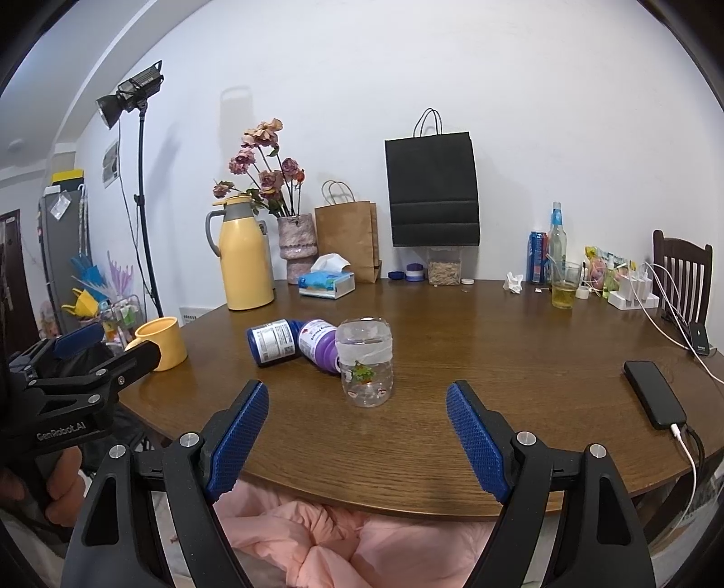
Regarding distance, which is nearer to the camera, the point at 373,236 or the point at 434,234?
the point at 434,234

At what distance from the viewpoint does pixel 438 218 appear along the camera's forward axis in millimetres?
704

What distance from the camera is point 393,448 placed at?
24.9cm

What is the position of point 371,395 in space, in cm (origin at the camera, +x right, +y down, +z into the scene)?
(1.5, 10.1, 30.6)

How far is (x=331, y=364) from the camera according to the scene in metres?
0.37

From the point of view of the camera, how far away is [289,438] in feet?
0.89

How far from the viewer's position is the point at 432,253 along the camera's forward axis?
77.2 centimetres

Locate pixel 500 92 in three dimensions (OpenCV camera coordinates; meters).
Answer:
(0.451, -0.679, 0.593)

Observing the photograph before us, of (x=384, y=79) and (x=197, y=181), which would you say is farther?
(x=197, y=181)

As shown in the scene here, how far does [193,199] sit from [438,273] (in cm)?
113.7

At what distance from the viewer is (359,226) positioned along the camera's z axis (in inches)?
33.53

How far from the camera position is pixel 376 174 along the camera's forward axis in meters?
0.83

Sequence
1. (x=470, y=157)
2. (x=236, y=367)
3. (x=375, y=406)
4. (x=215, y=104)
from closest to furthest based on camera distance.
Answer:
1. (x=375, y=406)
2. (x=236, y=367)
3. (x=470, y=157)
4. (x=215, y=104)

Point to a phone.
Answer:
(654,400)

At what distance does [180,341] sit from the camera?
44.7 centimetres

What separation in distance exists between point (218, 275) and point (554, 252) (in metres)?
1.35

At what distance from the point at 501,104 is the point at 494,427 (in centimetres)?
95.0

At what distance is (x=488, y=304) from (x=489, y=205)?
354 millimetres
